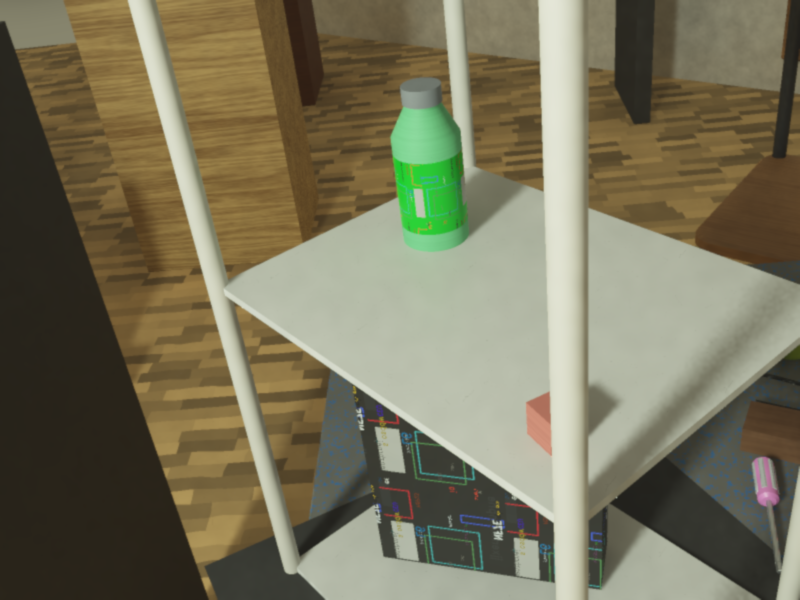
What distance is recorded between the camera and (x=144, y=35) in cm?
57.9

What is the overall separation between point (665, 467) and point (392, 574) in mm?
306

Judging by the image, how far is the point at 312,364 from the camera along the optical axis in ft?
7.388

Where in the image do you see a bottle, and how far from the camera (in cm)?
[429,169], 65.9 cm

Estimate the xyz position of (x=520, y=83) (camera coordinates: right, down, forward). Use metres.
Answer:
(0.505, -0.907, 3.744)

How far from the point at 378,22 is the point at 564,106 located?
429.8cm

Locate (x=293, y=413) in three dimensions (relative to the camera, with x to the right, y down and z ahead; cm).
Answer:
(-25.0, 26.7, 209.8)

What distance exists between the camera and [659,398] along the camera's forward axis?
1.719ft

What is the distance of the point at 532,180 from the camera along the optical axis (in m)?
2.974

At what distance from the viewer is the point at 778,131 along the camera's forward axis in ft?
6.134

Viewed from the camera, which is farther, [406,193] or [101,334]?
[101,334]

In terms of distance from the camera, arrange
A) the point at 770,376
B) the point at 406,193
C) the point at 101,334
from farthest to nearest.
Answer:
the point at 101,334, the point at 770,376, the point at 406,193

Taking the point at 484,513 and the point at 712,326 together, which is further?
the point at 484,513

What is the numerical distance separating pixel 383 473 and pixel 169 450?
1360mm

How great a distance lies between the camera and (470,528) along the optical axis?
2.627 ft

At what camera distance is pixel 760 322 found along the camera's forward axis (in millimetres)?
574

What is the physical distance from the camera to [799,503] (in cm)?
67.8

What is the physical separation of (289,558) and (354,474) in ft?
0.465
